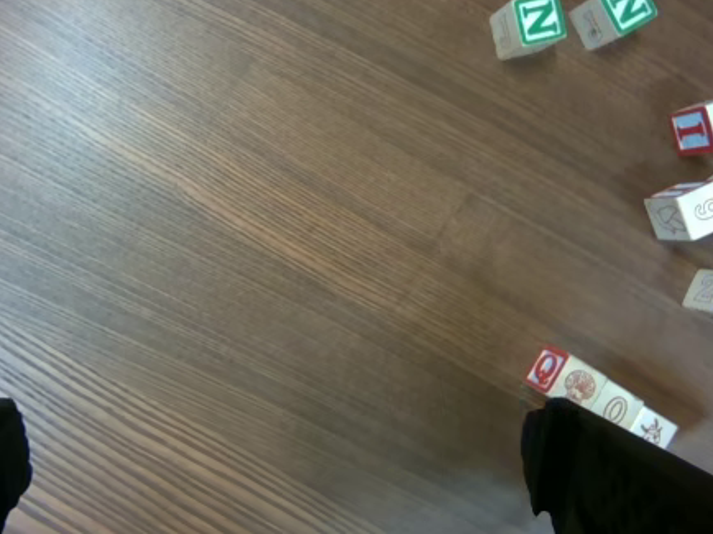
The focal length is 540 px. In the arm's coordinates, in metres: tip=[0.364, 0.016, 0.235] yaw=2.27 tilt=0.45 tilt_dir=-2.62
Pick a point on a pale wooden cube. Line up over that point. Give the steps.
Pale wooden cube: pixel (689, 216)
Going straight down, the gripper lands at: (249, 286)
Offset right in the picture: about 0.276 m
Offset up in the picture: about 0.047 m
Picture right, in the arm's axes = (cos(yaw), sin(yaw)) = (cos(2.27), sin(2.27)) = (-0.644, 0.765)
Picture up, in the arm's axes = (-sin(yaw), cos(yaw)) = (-0.765, -0.644)
Move = offset right * picture right + offset up * picture up = 0.276 * (-0.644, 0.765) + 0.047 * (-0.765, -0.644) = (-0.214, 0.181) m
New position = tip + move = (0.364, 0.016) + (-0.214, 0.181) = (0.150, 0.197) m
Distance to move = sqrt((-0.214)^2 + 0.181^2) = 0.280 m
Lined up before moving (within 0.02 m)? 0.280 >= 0.02, so no
